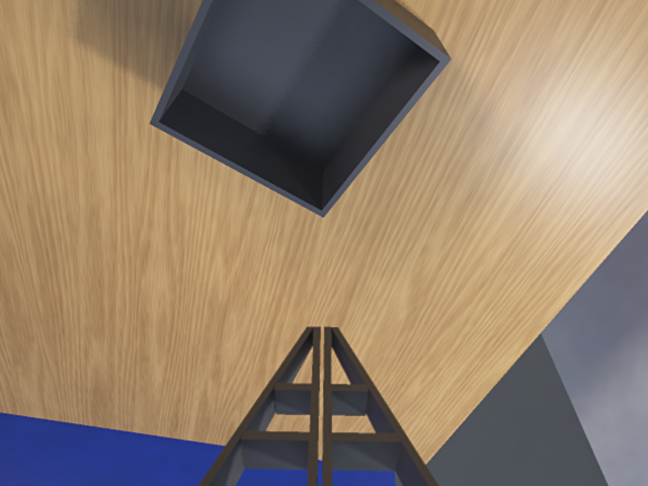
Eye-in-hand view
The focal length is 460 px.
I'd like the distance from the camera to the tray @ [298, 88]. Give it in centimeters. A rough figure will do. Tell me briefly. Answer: The distance from the camera to the tray @ [298, 88] is 24 centimeters.
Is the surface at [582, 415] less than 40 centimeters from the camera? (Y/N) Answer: N
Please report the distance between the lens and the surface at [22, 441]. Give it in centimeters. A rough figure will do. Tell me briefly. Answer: From the lens, the surface at [22, 441] is about 53 centimeters away.
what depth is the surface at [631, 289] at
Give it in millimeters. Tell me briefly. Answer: Along the camera's viewing axis, the surface at [631, 289] is 628 millimeters out.
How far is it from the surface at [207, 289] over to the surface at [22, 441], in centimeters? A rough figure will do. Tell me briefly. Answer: Taking depth into account, the surface at [207, 289] and the surface at [22, 441] are 38 centimeters apart.
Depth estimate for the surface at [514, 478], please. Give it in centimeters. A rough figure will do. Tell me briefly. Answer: Seen from the camera, the surface at [514, 478] lies at a depth of 190 centimeters.
